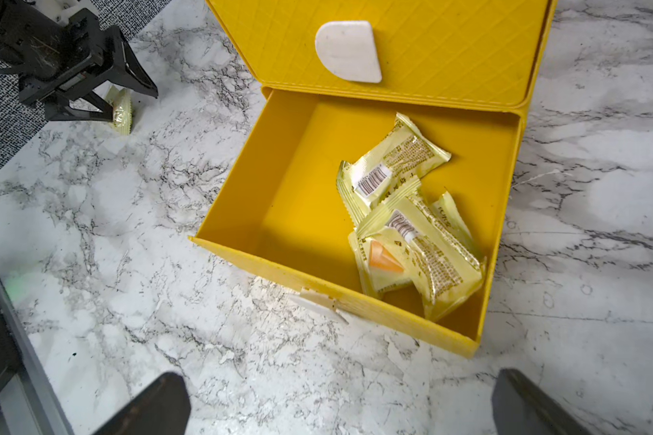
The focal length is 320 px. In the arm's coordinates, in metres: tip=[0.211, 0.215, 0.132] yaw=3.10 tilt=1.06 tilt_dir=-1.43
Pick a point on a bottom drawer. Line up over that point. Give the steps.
Bottom drawer: pixel (284, 179)
Where the gripper would land: (401, 414)
Offset right in the picture ≈ -0.089 m
Offset up in the picture ≈ 0.174 m
Picture right, in the arm's axes = (cos(yaw), sin(yaw)) = (cos(3.10), sin(3.10)) = (-0.999, 0.042)
Picture up, in the arm's axes = (-sin(yaw), cos(yaw)) = (-0.042, -0.999)
Move = offset right × picture right + offset up × picture up = -0.089 × (-0.999, 0.042) + 0.174 × (-0.042, -0.999) = (0.082, -0.178) m
Target = tip + move = (0.211, 0.215) + (0.082, -0.178) = (0.293, 0.037) m
Length of the move = √(0.082² + (-0.178)²) = 0.196 m
Lined up before moving (within 0.02 m)? 0.196 ≥ 0.02, so no
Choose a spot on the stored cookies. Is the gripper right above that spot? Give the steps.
Stored cookies: pixel (409, 223)
Where the gripper would land: (401, 414)
Offset right in the picture ≈ 0.021 m
Offset up in the picture ≈ 0.094 m
Picture right, in the arm's axes = (cos(yaw), sin(yaw)) = (cos(3.10), sin(3.10)) = (-0.999, 0.042)
Picture up, in the arm's axes = (-sin(yaw), cos(yaw)) = (-0.042, -0.999)
Move = offset right × picture right + offset up × picture up = 0.021 × (-0.999, 0.042) + 0.094 × (-0.042, -0.999) = (-0.025, -0.093) m
Target = tip + move = (0.211, 0.215) + (-0.025, -0.093) = (0.186, 0.122) m
Length of the move = √((-0.025)² + (-0.093)²) = 0.096 m
Lined up (within 0.02 m)? 0.096 ≥ 0.02, so no
